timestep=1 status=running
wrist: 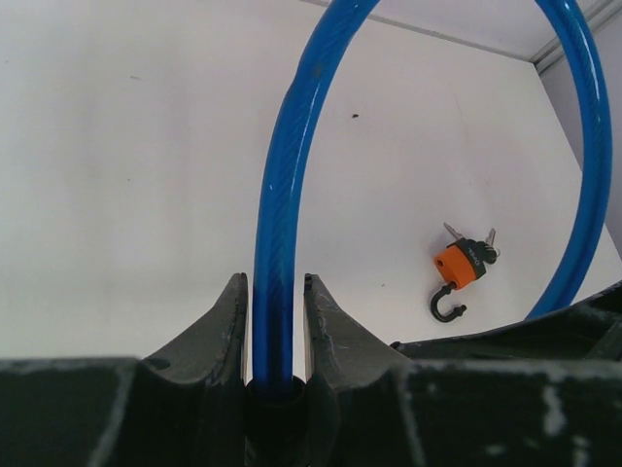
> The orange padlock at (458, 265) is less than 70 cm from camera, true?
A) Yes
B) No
A
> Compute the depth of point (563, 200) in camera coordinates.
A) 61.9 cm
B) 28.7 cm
A
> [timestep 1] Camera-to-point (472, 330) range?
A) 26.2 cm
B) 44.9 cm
B
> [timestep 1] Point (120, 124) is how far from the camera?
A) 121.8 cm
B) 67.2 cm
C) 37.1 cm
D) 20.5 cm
C
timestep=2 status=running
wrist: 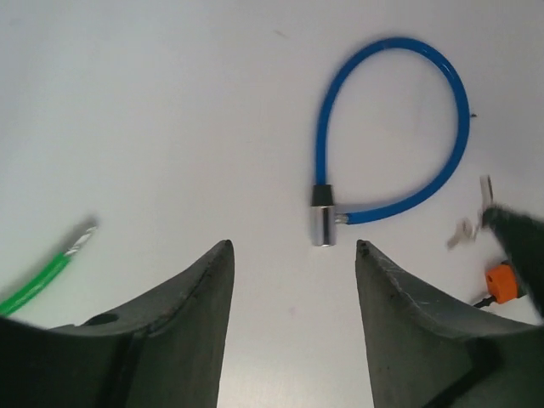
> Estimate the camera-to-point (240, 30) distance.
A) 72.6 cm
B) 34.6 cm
B
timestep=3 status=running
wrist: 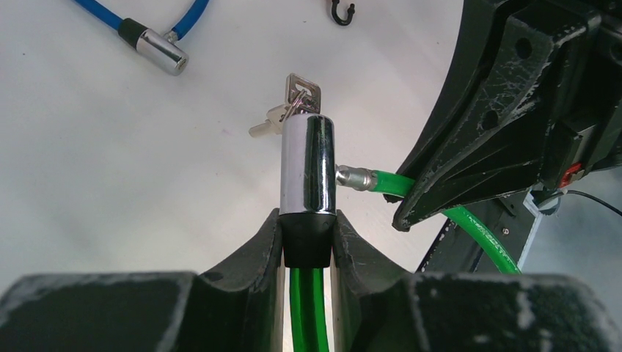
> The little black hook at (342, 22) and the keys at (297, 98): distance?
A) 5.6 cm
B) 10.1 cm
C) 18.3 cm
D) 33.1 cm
D
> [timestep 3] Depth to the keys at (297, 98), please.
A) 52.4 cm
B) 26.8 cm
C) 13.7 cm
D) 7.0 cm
C
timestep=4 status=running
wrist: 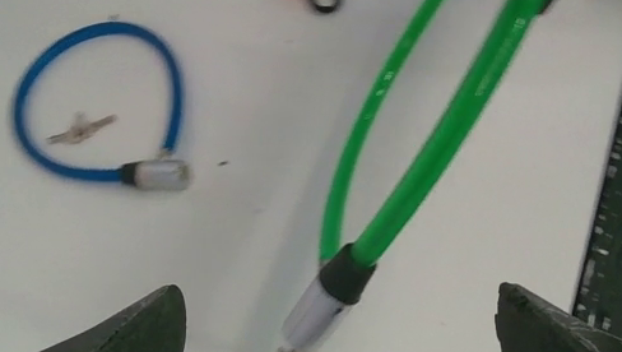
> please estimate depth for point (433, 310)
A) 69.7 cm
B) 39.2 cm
B
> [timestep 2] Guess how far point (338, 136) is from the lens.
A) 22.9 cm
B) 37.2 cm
B
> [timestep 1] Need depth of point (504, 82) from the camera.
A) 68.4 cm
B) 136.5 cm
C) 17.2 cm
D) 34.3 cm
A
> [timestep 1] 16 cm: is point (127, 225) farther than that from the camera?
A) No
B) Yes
B
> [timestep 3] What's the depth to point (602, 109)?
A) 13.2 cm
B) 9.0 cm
A
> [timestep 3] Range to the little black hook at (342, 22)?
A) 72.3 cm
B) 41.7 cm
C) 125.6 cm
B
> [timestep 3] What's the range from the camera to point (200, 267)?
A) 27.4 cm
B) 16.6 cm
A
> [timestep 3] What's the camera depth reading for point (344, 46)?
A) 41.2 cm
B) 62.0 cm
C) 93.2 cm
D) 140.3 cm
A
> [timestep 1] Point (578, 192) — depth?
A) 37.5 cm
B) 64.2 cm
B
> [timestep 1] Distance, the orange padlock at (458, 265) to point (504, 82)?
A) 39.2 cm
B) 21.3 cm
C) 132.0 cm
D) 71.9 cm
A
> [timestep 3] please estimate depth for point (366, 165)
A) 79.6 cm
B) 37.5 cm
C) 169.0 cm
B
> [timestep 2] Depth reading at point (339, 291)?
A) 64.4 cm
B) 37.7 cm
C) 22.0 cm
B
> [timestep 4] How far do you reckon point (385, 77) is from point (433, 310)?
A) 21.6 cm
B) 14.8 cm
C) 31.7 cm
A
